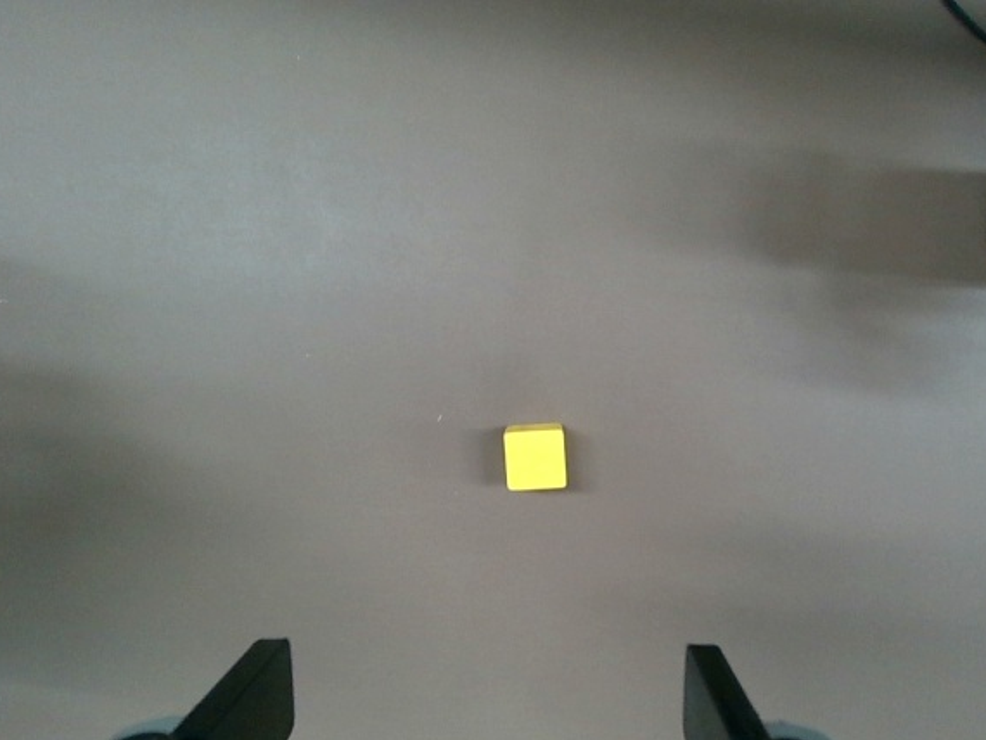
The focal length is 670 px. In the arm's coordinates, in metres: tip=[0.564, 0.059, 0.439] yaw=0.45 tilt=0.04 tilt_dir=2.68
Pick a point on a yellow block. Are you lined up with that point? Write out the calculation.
Yellow block: at (535, 459)
Where the gripper would land: (532, 448)
Error right in the image ≈ 0.002 m
Error up in the image ≈ -0.010 m
Image right, in the arm's axes = (cos(yaw), sin(yaw)) = (cos(0.45), sin(0.45)) = (0.900, 0.435)
Image up, in the arm's axes = (-sin(yaw), cos(yaw)) = (-0.435, 0.900)
Move = error right · image right + error up · image up = 0.002 · (0.900, 0.435) + (-0.010) · (-0.435, 0.900) = (0.006, -0.008) m
New position = tip + move = (0.564, 0.059) + (0.006, -0.008) = (0.570, 0.051) m
Length of the move = √(0.006² + (-0.008)²) = 0.010 m
Lined up (within 0.02 m)? 0.010 < 0.02, so yes
